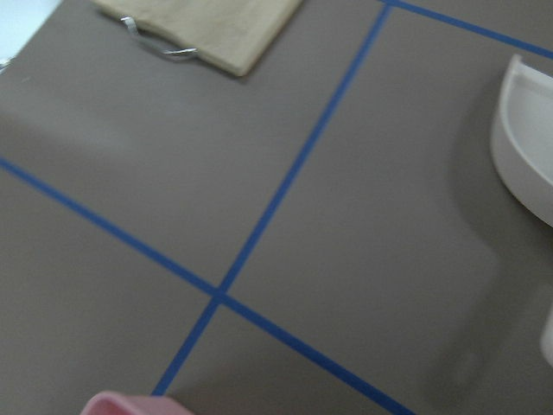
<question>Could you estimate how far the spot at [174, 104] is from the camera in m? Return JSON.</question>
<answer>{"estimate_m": 0.465}</answer>
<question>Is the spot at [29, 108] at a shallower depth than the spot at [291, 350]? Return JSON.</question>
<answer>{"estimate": false}</answer>
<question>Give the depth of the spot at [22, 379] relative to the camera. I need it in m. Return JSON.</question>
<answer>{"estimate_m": 0.378}</answer>
